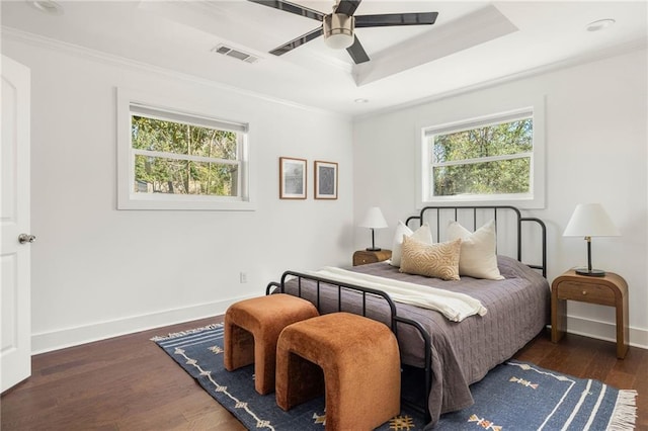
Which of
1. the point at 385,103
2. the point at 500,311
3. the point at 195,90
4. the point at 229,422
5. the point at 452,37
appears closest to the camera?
the point at 229,422

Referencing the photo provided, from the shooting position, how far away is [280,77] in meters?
3.58

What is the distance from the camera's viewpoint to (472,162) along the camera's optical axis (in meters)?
3.99

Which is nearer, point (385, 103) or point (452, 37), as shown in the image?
point (452, 37)

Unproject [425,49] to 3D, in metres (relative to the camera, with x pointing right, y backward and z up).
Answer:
(0.91, -3.15, 1.48)

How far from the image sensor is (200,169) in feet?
12.5

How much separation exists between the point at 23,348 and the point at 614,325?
4427 mm

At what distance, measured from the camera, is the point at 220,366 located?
250 cm

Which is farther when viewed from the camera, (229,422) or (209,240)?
(209,240)

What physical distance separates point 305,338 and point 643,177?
297 cm

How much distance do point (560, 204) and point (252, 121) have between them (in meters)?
3.25

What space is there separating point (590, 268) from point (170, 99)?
157 inches

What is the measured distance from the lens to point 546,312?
3.08 metres

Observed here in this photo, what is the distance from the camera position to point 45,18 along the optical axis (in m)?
2.50

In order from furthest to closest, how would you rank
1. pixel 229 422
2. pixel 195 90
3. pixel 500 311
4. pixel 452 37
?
1. pixel 195 90
2. pixel 452 37
3. pixel 500 311
4. pixel 229 422

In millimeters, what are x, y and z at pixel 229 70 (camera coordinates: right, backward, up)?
(-909, -3402, 1396)

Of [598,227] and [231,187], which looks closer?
[598,227]

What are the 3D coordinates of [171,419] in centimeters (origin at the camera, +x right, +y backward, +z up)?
(-82, -190, -109)

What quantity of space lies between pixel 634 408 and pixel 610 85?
249 cm

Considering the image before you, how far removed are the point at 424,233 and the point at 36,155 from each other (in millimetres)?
3409

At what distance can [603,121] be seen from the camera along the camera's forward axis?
301 cm

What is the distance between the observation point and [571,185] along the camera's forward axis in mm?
3188

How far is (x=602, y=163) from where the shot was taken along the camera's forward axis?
302cm
